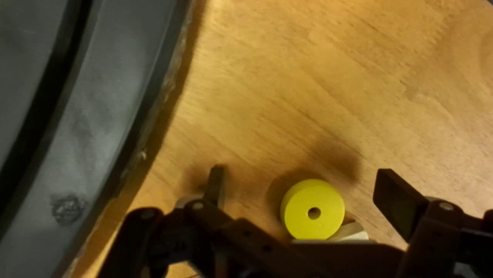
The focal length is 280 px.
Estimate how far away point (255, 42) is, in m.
0.15
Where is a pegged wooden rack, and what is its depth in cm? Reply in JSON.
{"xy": [351, 232], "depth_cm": 16.9}
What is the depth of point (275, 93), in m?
0.15
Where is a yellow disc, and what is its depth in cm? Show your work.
Pixel: (302, 214)
Endpoints: (280, 208), (344, 209)
Size in the image = sqrt((344 - 280)^2 + (209 - 208)^2) = 64 px
Real size: about 3.7 cm
Distance = focal length * real size / size in the image = 280 * 3.7 / 64 = 16.2 cm
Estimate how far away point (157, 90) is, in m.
0.12
